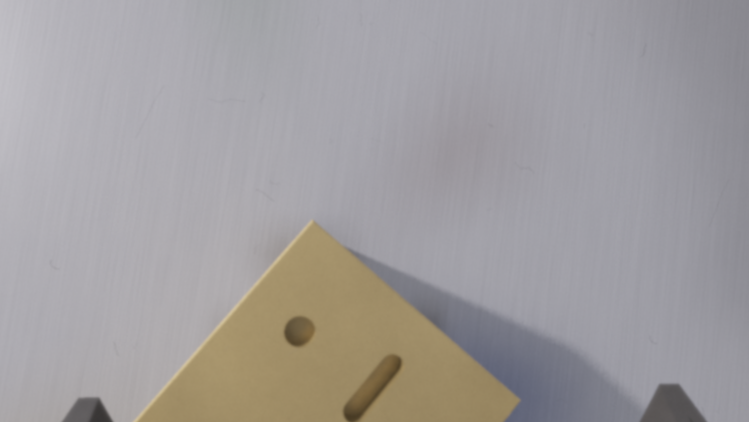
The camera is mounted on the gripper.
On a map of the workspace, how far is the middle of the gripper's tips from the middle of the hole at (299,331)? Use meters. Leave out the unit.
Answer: 0.02
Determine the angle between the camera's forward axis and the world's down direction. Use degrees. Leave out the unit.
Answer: 8
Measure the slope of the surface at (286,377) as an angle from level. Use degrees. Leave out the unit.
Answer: 0
